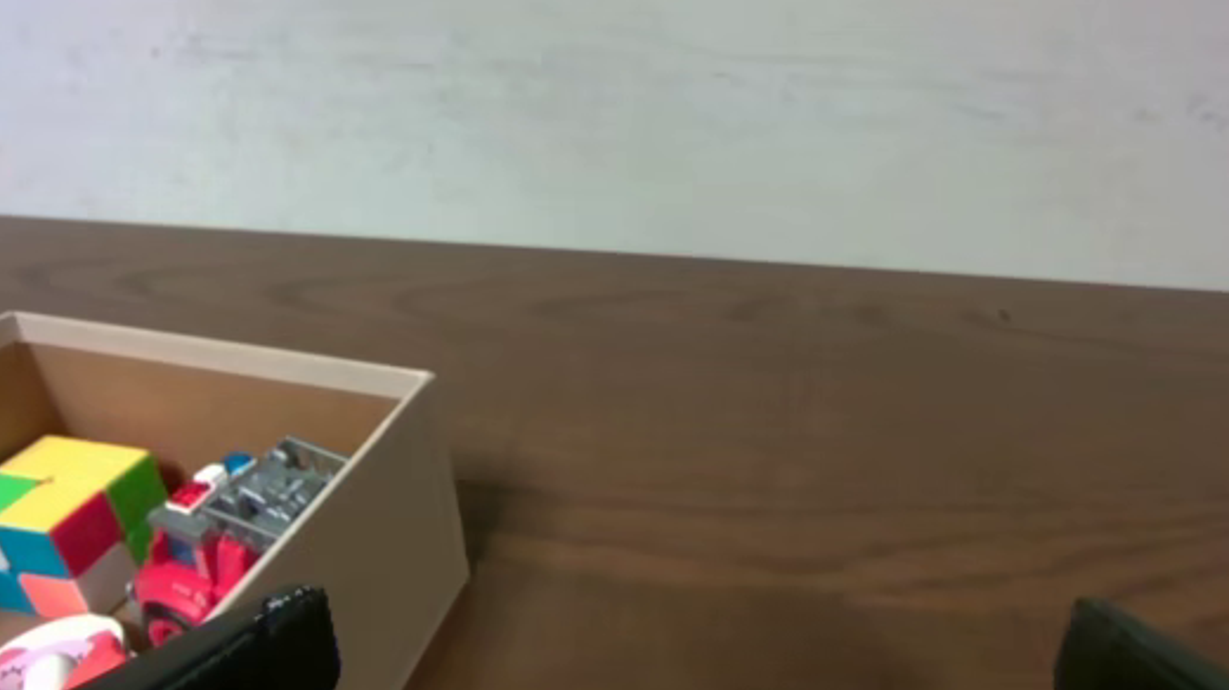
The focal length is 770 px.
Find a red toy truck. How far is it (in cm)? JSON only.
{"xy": [223, 518], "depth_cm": 24.1}
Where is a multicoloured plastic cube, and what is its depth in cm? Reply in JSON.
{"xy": [43, 530], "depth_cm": 27.0}
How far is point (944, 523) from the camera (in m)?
0.361
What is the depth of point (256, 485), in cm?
24.9
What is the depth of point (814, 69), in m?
0.522
